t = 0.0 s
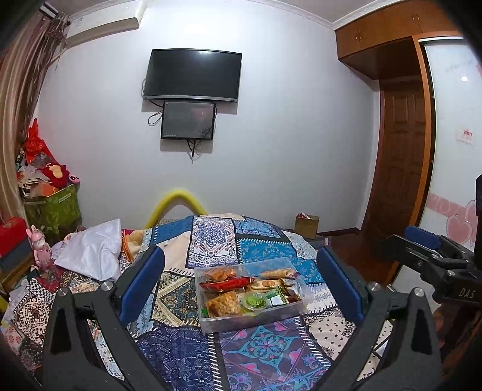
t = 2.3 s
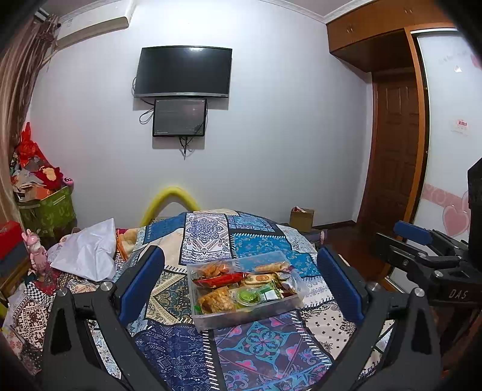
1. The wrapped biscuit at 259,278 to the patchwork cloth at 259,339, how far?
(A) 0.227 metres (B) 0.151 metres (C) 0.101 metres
B
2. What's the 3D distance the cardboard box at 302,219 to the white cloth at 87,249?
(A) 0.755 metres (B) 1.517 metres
B
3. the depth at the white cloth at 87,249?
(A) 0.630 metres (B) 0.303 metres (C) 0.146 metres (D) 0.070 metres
A
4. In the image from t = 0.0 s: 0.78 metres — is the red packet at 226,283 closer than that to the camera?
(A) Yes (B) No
A
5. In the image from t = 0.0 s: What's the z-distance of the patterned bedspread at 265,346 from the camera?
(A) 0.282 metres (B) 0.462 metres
A
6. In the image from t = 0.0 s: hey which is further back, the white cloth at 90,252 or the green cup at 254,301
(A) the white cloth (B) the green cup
A
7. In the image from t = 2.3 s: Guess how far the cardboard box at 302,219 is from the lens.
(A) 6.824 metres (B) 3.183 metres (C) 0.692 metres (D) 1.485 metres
D
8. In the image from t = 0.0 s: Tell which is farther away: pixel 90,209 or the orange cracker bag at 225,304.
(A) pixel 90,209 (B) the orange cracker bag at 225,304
A
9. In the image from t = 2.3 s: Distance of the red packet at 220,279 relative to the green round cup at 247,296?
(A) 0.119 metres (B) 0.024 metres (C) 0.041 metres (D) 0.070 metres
D
